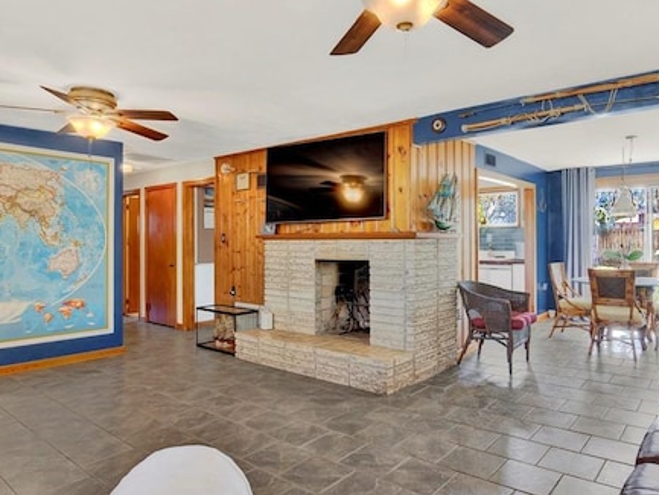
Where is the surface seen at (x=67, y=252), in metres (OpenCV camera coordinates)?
(-2.70, 0.04, 4.95)

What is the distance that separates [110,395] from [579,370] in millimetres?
4167

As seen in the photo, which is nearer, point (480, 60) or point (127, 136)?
point (480, 60)

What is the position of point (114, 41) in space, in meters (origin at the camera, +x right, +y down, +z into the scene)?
(-1.20, -1.17, 2.63)

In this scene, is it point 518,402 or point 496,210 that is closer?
point 518,402

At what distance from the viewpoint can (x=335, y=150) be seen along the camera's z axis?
14.9 feet

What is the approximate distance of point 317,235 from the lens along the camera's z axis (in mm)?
4572

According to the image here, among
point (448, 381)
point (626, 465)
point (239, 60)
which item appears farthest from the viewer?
point (448, 381)

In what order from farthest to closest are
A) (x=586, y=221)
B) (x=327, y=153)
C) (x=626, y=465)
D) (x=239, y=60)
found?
(x=586, y=221) → (x=327, y=153) → (x=239, y=60) → (x=626, y=465)

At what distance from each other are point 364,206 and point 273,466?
2491mm

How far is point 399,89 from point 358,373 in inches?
92.1

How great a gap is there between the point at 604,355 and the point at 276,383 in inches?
137

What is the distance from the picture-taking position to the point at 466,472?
234 centimetres

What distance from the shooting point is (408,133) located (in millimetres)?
4045

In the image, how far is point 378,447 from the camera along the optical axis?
269 cm

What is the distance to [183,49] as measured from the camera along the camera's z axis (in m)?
2.70

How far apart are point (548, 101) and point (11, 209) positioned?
16.3ft

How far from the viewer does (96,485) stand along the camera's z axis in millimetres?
2454

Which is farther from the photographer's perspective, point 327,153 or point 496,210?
point 496,210

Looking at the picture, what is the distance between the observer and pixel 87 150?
5.08 meters

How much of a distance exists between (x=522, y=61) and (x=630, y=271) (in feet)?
9.39

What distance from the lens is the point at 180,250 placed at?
6.74 m

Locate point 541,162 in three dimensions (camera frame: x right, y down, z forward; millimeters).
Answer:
(3085, -1237, 6080)
